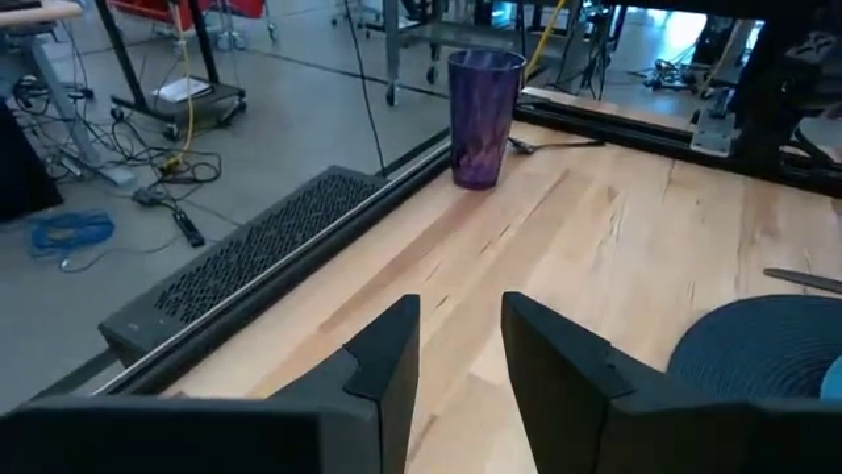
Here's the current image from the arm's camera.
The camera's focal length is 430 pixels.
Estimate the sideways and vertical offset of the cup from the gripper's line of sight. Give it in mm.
right 55 millimeters / up 21 millimeters
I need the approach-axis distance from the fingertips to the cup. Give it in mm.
428 millimeters
